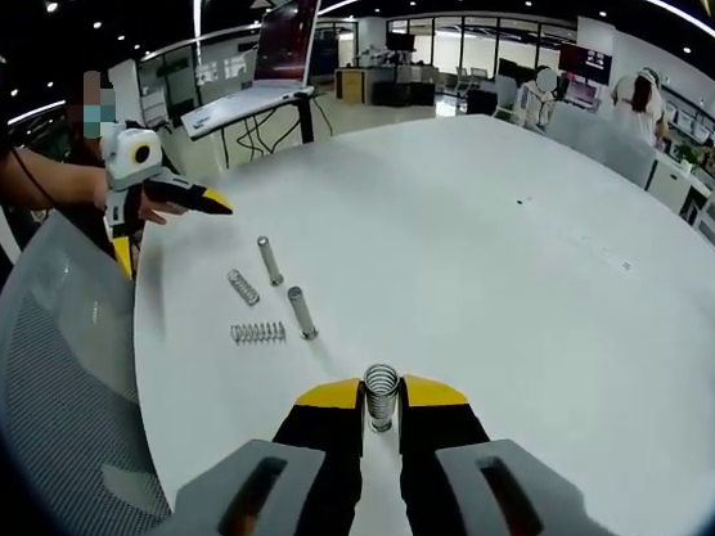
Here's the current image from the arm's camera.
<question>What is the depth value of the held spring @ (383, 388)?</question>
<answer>115 millimetres</answer>
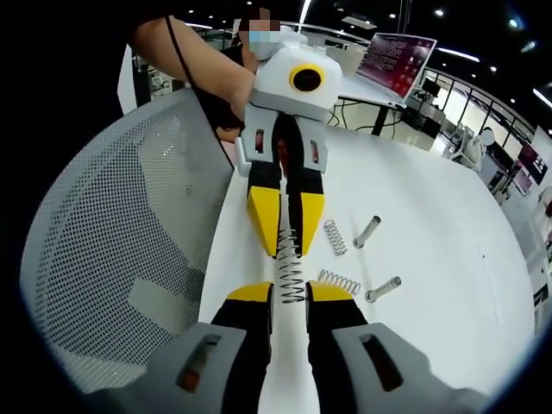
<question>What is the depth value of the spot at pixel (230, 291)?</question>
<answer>183 millimetres</answer>
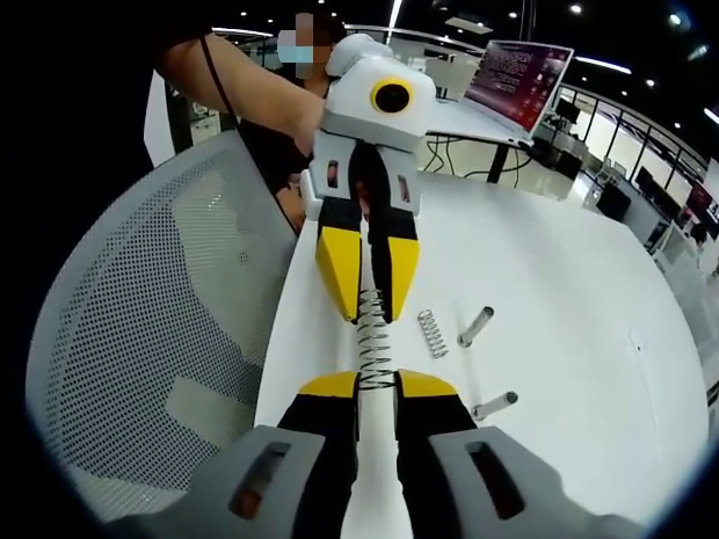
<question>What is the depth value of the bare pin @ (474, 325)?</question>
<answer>209 millimetres</answer>
